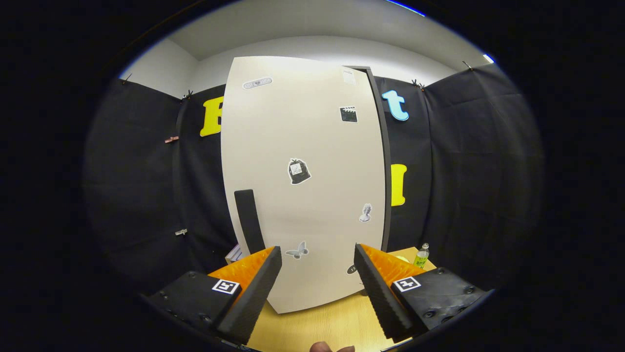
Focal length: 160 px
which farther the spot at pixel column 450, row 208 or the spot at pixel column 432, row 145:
the spot at pixel column 432, row 145
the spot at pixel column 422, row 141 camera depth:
881 mm
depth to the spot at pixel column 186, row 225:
896 mm
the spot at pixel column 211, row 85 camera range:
815 mm
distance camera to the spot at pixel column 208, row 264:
815 mm
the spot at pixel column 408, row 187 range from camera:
968 mm
